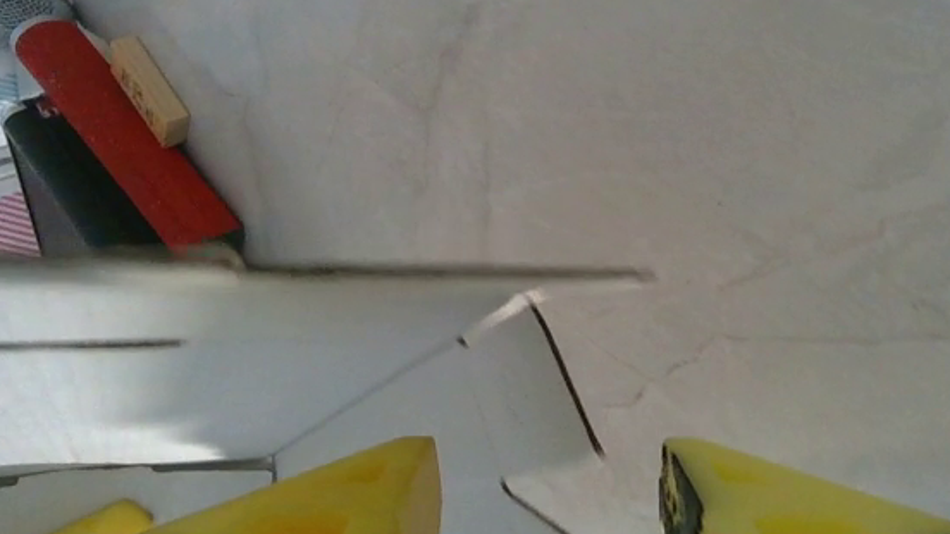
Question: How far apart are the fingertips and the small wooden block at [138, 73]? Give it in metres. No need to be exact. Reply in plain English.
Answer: 0.39 meters in a straight line.

